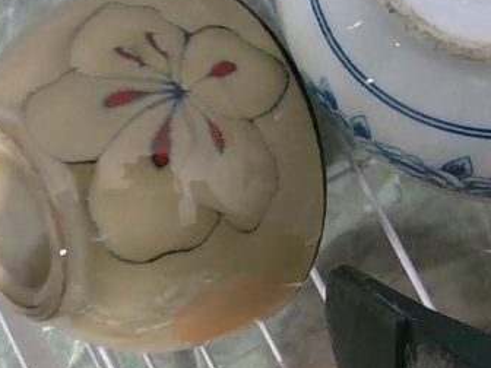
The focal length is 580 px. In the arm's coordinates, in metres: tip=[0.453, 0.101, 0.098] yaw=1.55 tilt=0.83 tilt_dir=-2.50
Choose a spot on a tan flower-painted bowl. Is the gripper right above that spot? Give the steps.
Tan flower-painted bowl: at (135, 159)
Going straight down, the gripper lands at: (165, 272)
Offset right in the image ≈ 0.005 m (measured in the arm's xy plane; from this camera angle, the point appears left of the landing spot)
Offset up in the image ≈ 0.033 m
Image right, in the arm's axes = (cos(yaw), sin(yaw)) = (cos(1.55), sin(1.55)) = (0.021, 1.000)
Image up, in the arm's axes = (-sin(yaw), cos(yaw)) = (-1.000, 0.021)
Move = offset right × image right + offset up × image up = 0.005 × (0.021, 1.000) + 0.033 × (-1.000, 0.021) = (-0.033, 0.006) m
New position = tip + move = (0.453, 0.101) + (-0.033, 0.006) = (0.420, 0.107) m
Distance to move = √((-0.033)² + 0.006²) = 0.034 m
Lined up (within 0.02 m)? 0.034 ≥ 0.02, so no
